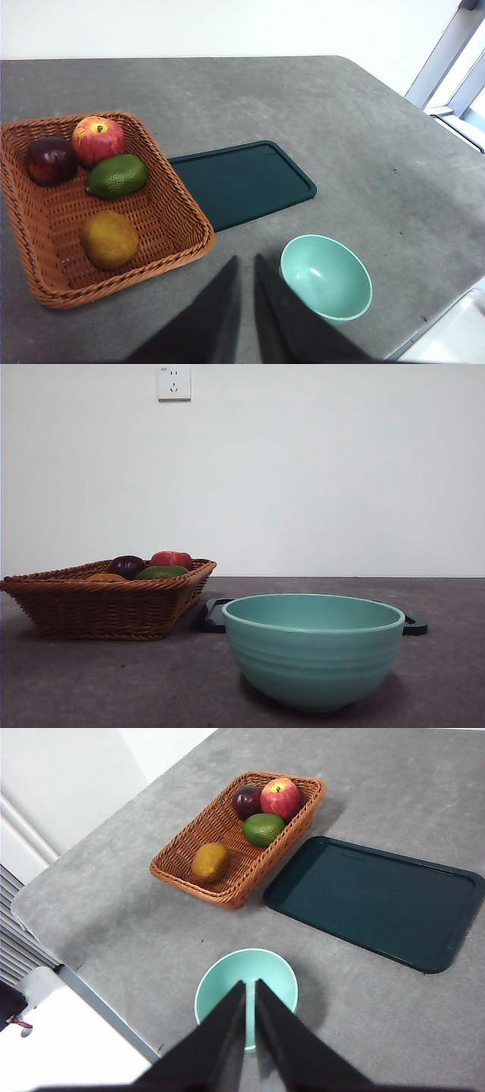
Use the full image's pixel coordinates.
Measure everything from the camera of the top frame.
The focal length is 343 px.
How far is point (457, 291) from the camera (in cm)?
54.7
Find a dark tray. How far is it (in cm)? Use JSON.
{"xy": [240, 182], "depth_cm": 59.2}
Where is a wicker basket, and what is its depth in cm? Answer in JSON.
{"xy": [179, 228], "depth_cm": 45.0}
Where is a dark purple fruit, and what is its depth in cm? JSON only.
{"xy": [50, 160], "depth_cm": 43.9}
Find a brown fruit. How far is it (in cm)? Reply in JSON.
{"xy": [109, 238], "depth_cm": 38.4}
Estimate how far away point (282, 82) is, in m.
0.940
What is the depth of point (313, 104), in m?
0.894
